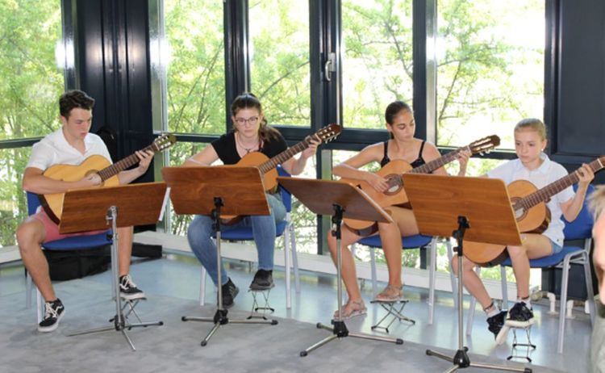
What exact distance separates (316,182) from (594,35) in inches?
65.7

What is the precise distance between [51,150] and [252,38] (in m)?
1.77

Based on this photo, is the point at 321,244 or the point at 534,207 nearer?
the point at 534,207

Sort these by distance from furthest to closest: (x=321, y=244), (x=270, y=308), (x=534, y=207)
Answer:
(x=321, y=244), (x=270, y=308), (x=534, y=207)

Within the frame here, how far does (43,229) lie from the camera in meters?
4.51

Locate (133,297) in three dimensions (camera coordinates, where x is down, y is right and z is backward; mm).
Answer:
(579, -882, -4574)

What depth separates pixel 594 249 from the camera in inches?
67.7

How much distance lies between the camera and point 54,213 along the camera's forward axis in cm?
452

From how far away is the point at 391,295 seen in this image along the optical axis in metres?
4.45

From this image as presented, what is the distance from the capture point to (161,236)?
20.5 feet

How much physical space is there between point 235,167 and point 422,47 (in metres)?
1.57

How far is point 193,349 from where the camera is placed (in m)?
4.11

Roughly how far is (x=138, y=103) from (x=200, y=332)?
255 cm

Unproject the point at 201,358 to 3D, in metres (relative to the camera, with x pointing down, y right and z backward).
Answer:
(0.78, -0.46, -3.99)

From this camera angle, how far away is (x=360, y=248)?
17.8 ft

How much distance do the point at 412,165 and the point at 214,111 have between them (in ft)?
6.55

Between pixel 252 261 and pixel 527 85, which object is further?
pixel 252 261

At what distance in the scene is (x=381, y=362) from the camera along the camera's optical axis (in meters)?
3.87

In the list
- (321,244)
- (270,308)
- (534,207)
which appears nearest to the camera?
(534,207)

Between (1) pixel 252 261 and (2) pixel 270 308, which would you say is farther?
(1) pixel 252 261

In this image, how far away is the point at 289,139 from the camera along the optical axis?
562cm

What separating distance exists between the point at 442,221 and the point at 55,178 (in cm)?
213

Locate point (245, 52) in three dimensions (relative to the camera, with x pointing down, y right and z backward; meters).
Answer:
(-0.90, -0.38, -5.86)
